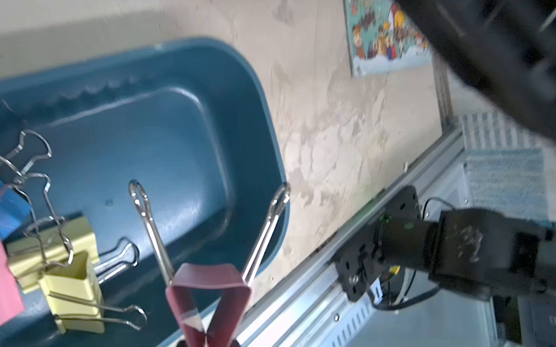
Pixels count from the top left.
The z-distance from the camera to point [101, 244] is 0.192 m.
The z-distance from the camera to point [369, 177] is 0.442 m.
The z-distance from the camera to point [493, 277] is 0.333 m.
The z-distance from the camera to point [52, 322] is 0.169 m.
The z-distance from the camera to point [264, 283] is 0.315 m.
